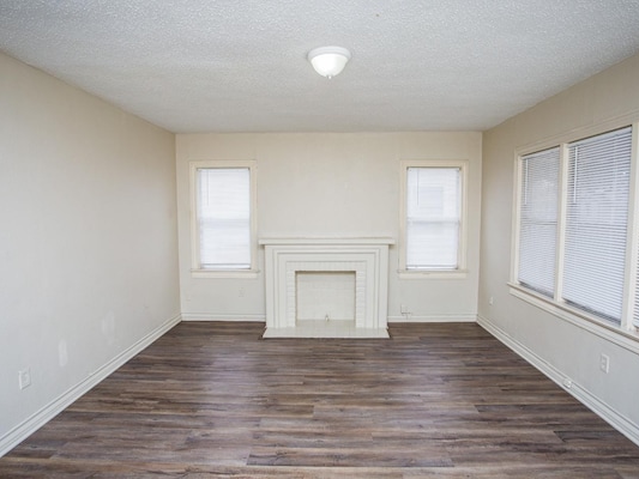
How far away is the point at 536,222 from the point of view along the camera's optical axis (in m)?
3.38

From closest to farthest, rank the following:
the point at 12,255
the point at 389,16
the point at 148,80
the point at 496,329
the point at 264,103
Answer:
1. the point at 389,16
2. the point at 12,255
3. the point at 148,80
4. the point at 264,103
5. the point at 496,329

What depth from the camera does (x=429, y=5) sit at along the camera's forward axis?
1.67 meters

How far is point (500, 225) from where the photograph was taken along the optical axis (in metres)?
4.01

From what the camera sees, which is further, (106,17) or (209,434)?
(209,434)

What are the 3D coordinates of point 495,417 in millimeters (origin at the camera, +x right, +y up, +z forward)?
(1289, -1300, 2483)

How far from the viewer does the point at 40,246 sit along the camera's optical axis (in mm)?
2485

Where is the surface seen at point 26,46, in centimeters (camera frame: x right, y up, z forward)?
(-179, 118, 213)

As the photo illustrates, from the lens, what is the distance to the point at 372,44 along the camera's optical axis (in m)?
2.08

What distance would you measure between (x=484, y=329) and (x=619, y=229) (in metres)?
2.28

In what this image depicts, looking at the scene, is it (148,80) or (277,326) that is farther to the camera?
(277,326)

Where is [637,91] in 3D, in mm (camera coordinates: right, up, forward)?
(2075, 966, 2204)

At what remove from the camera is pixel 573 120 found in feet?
9.12

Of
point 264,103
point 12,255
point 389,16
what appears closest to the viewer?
point 389,16

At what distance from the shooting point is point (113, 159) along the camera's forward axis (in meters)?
3.33

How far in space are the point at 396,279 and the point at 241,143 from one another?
2.75 meters

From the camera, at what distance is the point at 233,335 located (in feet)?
13.8

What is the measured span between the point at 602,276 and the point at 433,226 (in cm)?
216

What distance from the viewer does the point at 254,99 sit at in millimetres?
3143

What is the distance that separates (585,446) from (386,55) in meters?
2.82

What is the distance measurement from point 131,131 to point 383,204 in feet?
9.96

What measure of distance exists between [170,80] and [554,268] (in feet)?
11.9

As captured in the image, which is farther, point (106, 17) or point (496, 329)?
point (496, 329)
